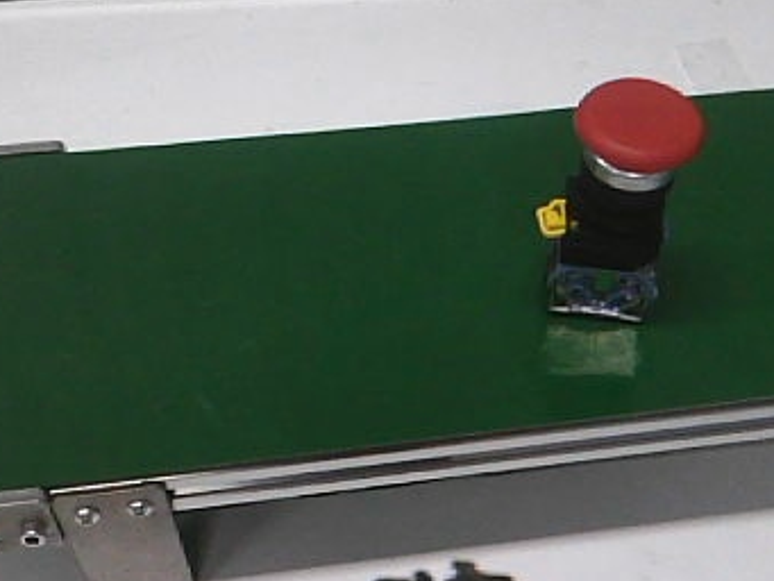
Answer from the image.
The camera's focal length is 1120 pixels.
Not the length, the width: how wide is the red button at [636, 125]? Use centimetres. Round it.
4 centimetres.

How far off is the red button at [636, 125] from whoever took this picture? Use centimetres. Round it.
34 centimetres.

